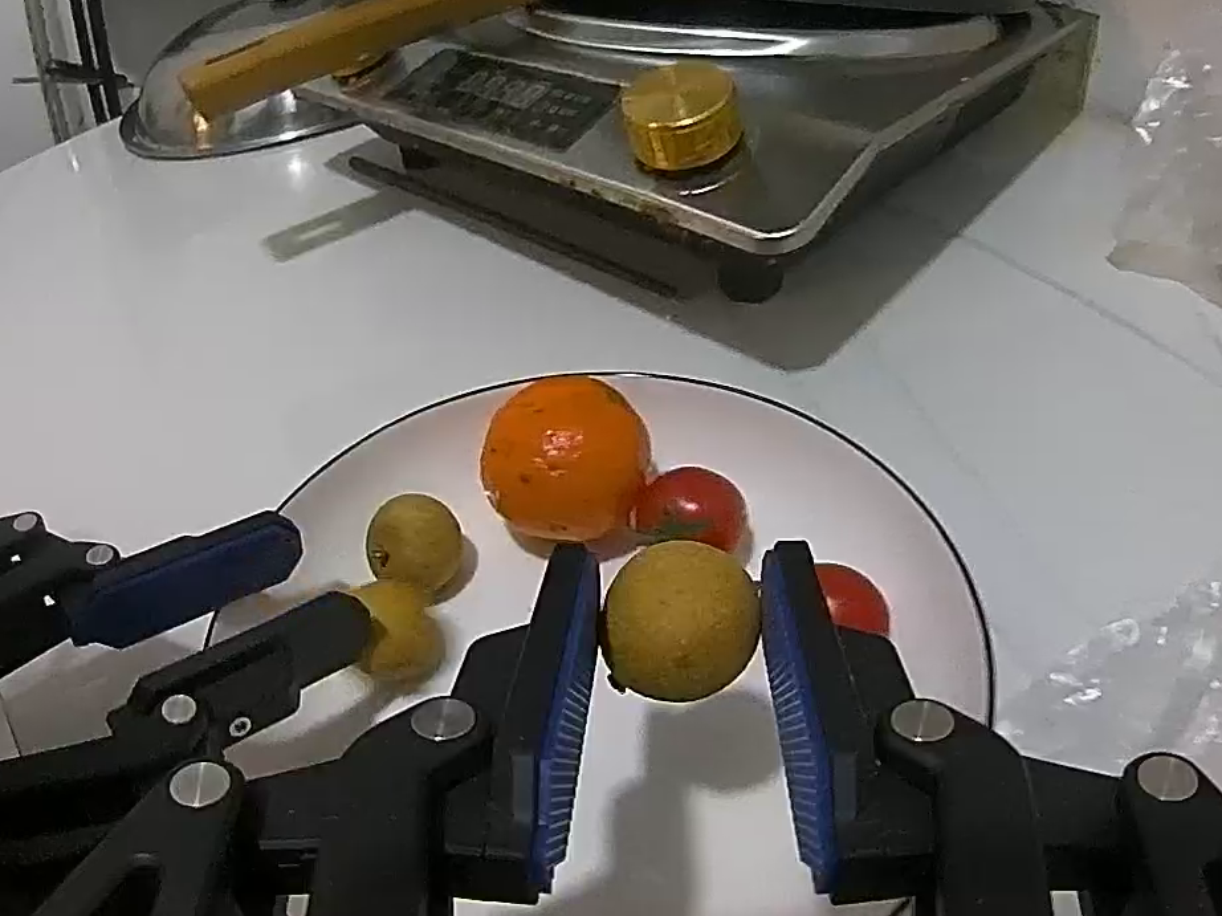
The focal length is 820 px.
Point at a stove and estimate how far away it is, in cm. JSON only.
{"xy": [501, 126], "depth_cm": 31.5}
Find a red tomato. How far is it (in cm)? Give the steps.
Location: (685, 503)
Edges: (636, 499), (745, 513)
Size in the image = sqrt((745 - 636)^2 + (513 - 499)^2) = 110 px
True size: about 2.7 cm
Depth = focal length * true size / size in the image = 820 * 2.7 / 110 = 20.1 cm
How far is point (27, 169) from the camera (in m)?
0.528
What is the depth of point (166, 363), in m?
0.296
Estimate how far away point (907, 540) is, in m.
0.190
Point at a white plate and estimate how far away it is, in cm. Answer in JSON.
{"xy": [685, 910], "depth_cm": 13.5}
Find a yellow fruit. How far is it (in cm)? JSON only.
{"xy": [677, 622], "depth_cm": 11.1}
